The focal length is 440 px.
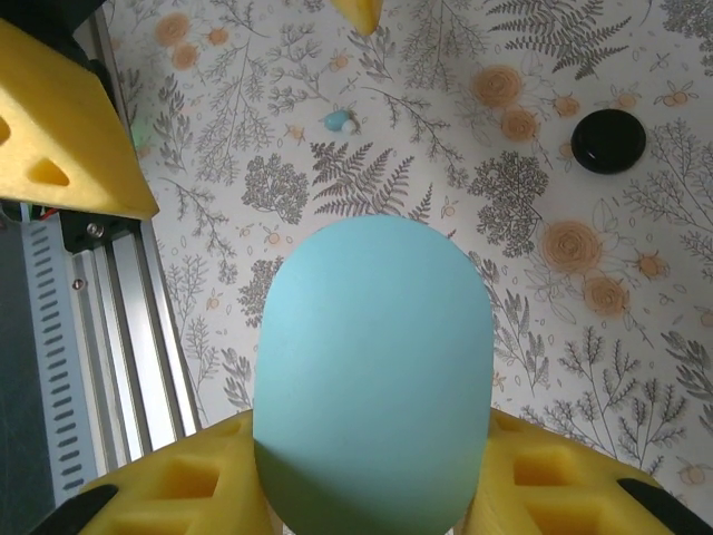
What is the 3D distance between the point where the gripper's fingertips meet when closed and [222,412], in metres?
0.274

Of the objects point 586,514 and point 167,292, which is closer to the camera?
point 586,514

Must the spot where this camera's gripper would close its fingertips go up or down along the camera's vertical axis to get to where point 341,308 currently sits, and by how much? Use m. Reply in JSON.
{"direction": "up", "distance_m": 0.029}

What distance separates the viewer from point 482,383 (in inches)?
2.80

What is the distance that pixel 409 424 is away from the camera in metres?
0.071

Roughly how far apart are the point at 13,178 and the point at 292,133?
0.321m

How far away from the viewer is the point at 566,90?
0.347 m

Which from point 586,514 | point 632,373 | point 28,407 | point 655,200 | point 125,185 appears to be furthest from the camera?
point 28,407

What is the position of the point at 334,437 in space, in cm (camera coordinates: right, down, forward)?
(-0.4, 2.8, 7.1)

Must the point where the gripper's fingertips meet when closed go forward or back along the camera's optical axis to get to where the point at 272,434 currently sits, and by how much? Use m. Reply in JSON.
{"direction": "back", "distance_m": 0.021}

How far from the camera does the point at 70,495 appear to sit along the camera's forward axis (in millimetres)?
339

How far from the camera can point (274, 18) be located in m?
0.421

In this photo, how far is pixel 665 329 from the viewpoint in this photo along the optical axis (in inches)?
11.47

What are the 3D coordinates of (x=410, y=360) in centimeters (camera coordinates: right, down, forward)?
(0.8, 1.5, 7.1)

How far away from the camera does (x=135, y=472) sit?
0.067 m

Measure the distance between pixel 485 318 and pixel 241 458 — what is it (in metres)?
0.046

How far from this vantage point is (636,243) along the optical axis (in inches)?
12.14

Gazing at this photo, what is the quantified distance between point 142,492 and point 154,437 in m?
0.322

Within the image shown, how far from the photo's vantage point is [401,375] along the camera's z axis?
2.79 inches

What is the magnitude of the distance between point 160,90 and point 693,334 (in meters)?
0.492

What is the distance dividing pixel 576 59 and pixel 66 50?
1.206 feet

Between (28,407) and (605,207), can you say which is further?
(28,407)

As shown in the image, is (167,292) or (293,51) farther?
(293,51)

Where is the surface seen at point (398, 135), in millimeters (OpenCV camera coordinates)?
(32, -110, 365)

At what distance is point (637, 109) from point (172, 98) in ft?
1.342

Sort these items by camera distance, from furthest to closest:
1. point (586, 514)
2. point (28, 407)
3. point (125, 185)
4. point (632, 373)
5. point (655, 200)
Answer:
point (28, 407), point (655, 200), point (632, 373), point (125, 185), point (586, 514)

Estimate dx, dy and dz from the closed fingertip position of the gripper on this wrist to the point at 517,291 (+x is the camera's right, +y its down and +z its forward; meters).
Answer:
(0.113, -0.018, 0.222)
